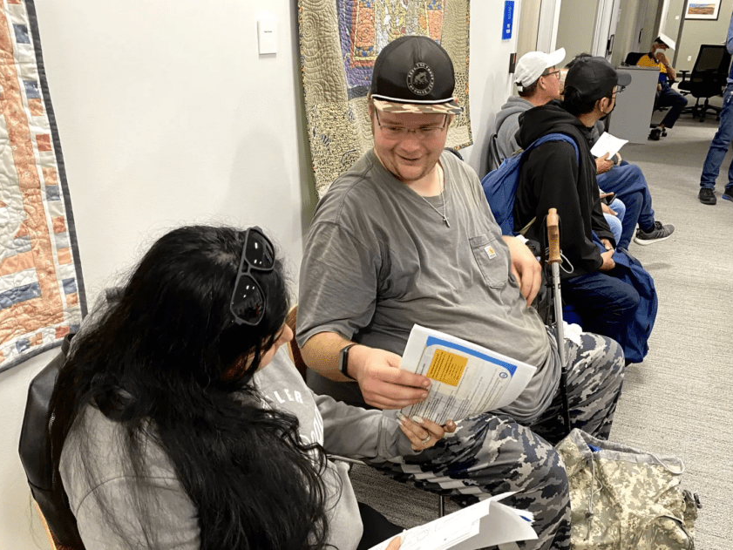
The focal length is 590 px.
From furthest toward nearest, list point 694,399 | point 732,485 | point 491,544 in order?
point 694,399
point 732,485
point 491,544

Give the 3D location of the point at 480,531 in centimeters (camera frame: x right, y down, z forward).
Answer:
(22, 50, 114)

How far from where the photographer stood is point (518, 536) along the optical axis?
1066 millimetres

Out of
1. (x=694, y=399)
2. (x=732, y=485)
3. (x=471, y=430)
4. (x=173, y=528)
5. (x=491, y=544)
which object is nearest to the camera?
(x=173, y=528)

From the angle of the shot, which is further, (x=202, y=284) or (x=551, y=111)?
(x=551, y=111)

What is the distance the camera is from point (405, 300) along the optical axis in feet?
4.66

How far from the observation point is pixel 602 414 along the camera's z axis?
1752mm

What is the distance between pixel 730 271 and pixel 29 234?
372 cm

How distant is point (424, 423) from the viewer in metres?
1.13

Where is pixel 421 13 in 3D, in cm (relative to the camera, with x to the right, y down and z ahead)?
(23, -107, 241)

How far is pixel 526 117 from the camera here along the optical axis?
2214 mm

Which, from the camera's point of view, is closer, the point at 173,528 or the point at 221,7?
the point at 173,528

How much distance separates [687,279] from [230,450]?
3.33m

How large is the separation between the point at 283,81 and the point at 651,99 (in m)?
5.30

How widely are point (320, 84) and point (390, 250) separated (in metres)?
0.73

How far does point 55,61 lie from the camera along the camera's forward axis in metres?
1.11

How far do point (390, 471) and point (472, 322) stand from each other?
40 centimetres

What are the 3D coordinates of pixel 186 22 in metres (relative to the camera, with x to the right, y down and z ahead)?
(-0.41, -0.58, 1.38)

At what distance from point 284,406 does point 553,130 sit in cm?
145

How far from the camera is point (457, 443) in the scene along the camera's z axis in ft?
4.32

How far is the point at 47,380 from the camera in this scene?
3.12ft

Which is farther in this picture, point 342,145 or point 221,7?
point 342,145

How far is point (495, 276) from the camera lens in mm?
1533
